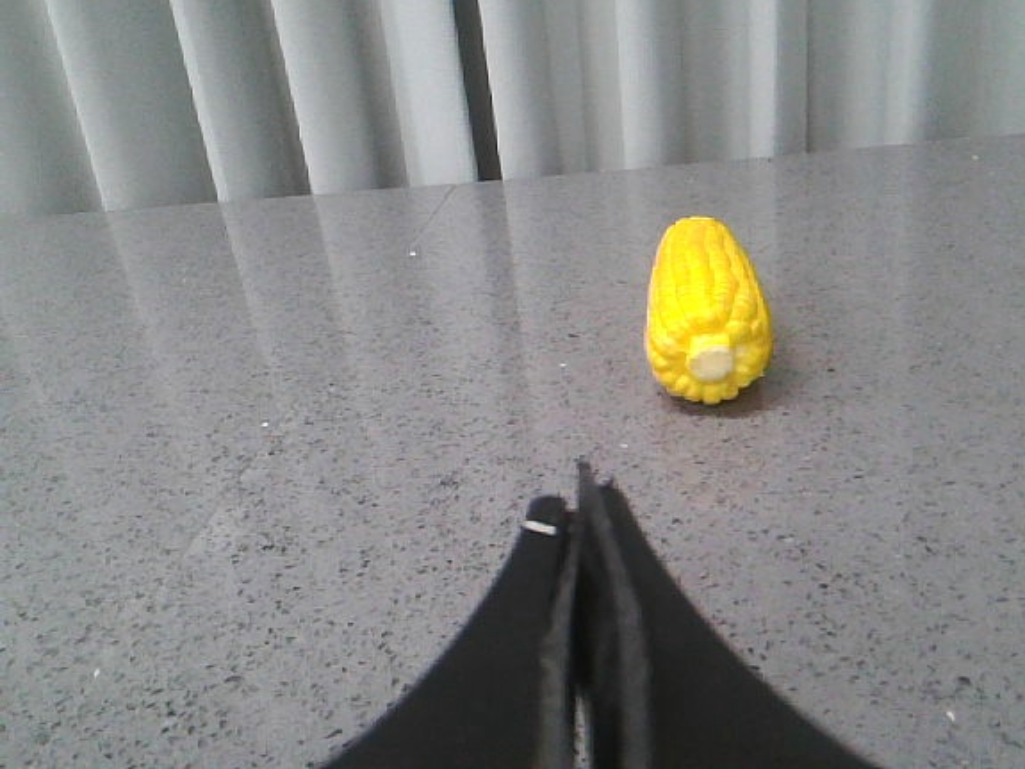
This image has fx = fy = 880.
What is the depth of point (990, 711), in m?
0.207
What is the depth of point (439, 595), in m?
0.264
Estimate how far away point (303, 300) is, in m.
0.523
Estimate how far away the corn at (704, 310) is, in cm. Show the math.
Real size ≈ 4.9 cm
Endpoints: (647, 310), (769, 310)
Size in the image = 769 − 647 = 122 px
Distance from the camera = focal length × real size ÷ size in the image = 880 × 4.9 ÷ 122 = 35.3 cm
